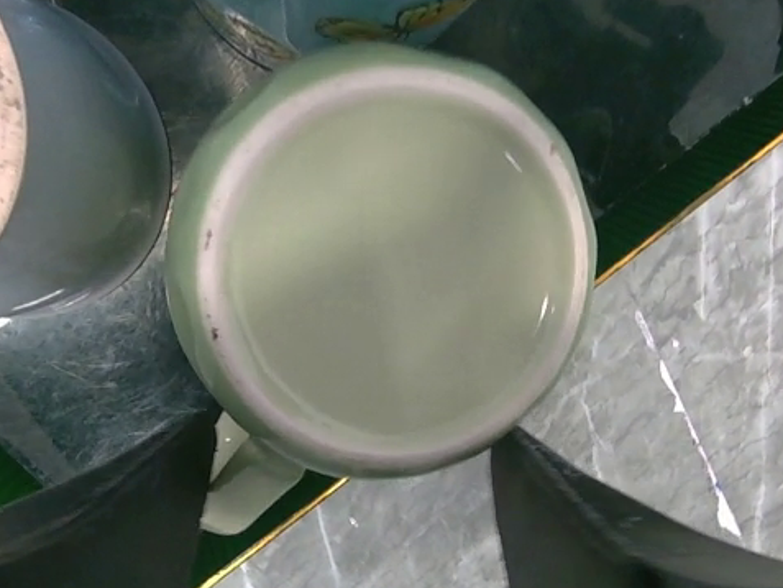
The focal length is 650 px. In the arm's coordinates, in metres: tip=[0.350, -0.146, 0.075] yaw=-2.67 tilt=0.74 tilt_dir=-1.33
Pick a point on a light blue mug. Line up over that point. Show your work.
Light blue mug: pixel (281, 9)
Where the gripper would land: (349, 433)
Offset right in the image ≈ -0.014 m
Offset up in the image ≈ 0.090 m
Image right, in the arm's axes = (cos(yaw), sin(yaw)) = (cos(-2.67), sin(-2.67)) = (-0.891, -0.454)
Image up, in the arm's axes = (-sin(yaw), cos(yaw)) = (0.454, -0.891)
Move = offset right × image right + offset up × image up = -0.014 × (-0.891, -0.454) + 0.090 × (0.454, -0.891) = (0.053, -0.074) m
New position = tip + move = (0.350, -0.146) + (0.053, -0.074) = (0.403, -0.220) m
Length of the move = √(0.053² + (-0.074)²) = 0.091 m
Lined up before the move (within 0.02 m)? 0.091 ≥ 0.02, so no
